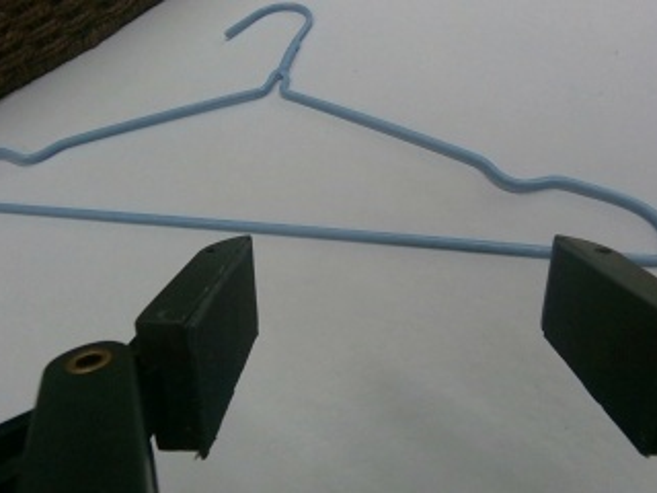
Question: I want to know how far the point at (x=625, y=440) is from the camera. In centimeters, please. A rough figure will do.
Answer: Estimated at 14 centimeters.

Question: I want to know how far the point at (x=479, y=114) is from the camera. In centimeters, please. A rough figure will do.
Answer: Estimated at 23 centimeters.

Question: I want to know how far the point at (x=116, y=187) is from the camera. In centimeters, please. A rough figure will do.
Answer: Estimated at 25 centimeters.

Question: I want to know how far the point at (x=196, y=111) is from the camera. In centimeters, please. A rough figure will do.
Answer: Estimated at 27 centimeters.

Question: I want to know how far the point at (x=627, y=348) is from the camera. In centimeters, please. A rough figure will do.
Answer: Estimated at 7 centimeters.

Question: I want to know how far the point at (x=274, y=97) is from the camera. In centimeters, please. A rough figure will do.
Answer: Estimated at 27 centimeters.

